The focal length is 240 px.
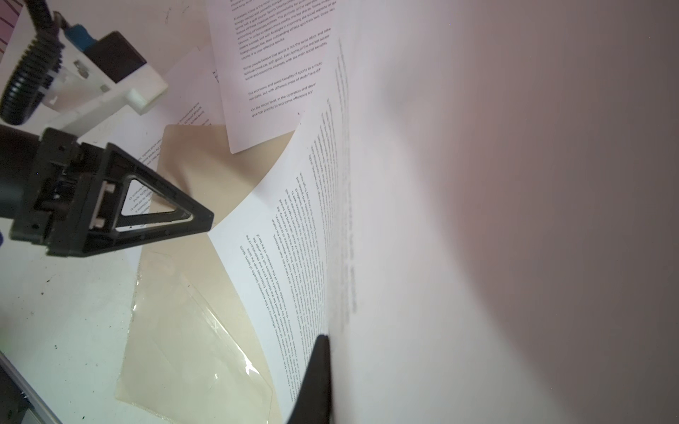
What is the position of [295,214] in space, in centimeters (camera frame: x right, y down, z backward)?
(-3.3, 0.3, -24.3)

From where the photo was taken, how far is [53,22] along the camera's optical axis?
0.531ft

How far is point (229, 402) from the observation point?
0.24 metres

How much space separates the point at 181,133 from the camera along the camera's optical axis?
28.7 centimetres

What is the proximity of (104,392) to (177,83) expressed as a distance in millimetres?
362

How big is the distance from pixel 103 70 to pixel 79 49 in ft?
0.06

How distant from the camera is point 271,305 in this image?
0.792 feet

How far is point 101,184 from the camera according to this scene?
0.507ft

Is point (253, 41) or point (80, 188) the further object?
point (253, 41)

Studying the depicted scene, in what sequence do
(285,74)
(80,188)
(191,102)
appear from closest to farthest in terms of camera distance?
1. (80,188)
2. (285,74)
3. (191,102)

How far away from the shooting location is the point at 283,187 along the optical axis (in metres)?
0.25

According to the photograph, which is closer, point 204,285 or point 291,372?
point 291,372

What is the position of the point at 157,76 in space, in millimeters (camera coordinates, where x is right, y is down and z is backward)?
(-144, -107, -201)

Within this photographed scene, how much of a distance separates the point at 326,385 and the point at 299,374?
7.59 inches

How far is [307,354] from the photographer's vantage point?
0.23 meters

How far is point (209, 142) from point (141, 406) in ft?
0.96

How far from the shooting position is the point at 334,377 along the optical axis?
72 millimetres

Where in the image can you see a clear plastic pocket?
(191, 331)
